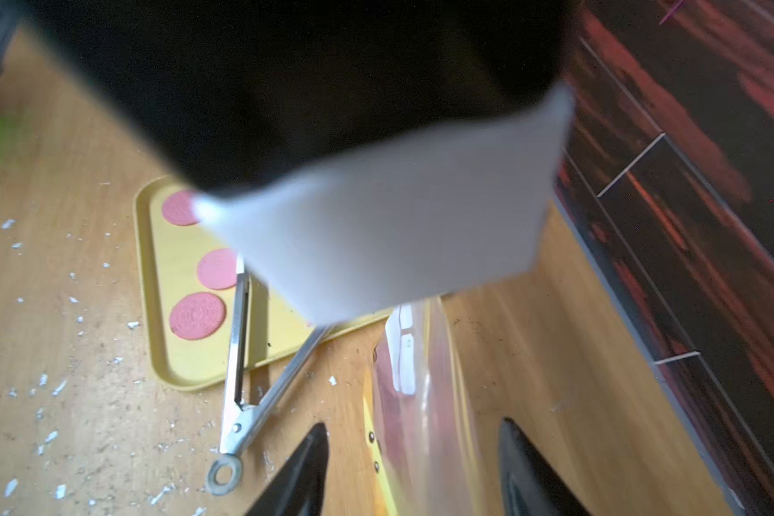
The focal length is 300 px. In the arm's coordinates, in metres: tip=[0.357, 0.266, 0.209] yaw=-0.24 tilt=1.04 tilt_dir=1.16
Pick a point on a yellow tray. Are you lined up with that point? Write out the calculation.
Yellow tray: at (188, 364)
Going straight down, the gripper lands at: (344, 450)
Error right in the image ≈ -0.140 m
Error up in the image ≈ 0.058 m
Image right, in the arm's axes = (cos(yaw), sin(yaw)) = (cos(-0.24), sin(-0.24)) = (0.971, -0.238)
Image up, in the arm's axes = (-sin(yaw), cos(yaw)) = (0.238, 0.971)
Move = error right * image right + error up * image up = -0.140 * (0.971, -0.238) + 0.058 * (0.238, 0.971) = (-0.122, 0.090) m
New position = tip + move = (0.357, 0.266) + (-0.122, 0.090) = (0.235, 0.356) m
Length of the move = sqrt((-0.122)^2 + 0.090^2) = 0.152 m
Lined up (within 0.02 m)? 0.152 >= 0.02, so no
